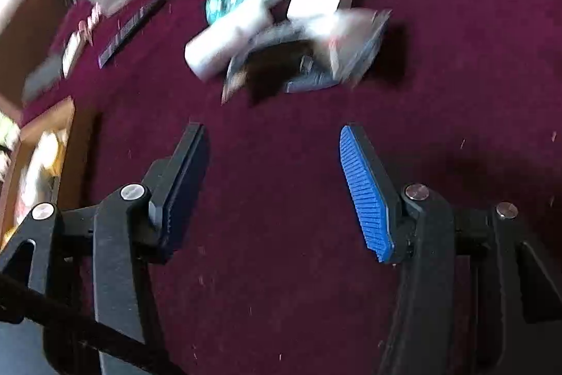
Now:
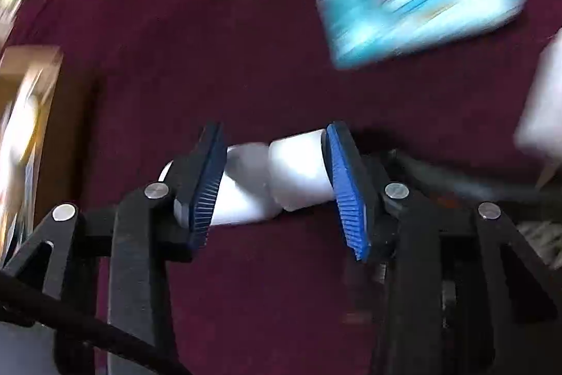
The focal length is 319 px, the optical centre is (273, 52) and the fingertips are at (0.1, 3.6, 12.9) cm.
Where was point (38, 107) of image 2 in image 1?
[58, 141]
